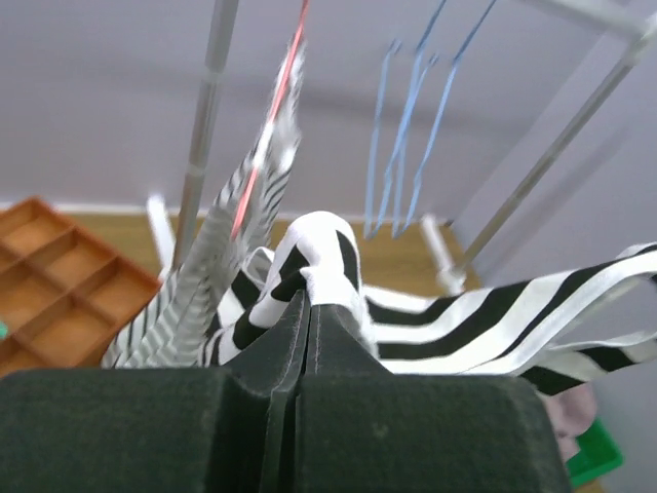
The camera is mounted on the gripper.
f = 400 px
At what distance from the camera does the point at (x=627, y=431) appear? 71.8 centimetres
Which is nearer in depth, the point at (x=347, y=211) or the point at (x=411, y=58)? the point at (x=411, y=58)
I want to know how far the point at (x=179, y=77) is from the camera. 58.9 centimetres
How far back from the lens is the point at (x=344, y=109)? 71.3 centimetres
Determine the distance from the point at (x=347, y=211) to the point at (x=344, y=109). 26.8 centimetres
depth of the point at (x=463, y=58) 70.0 centimetres
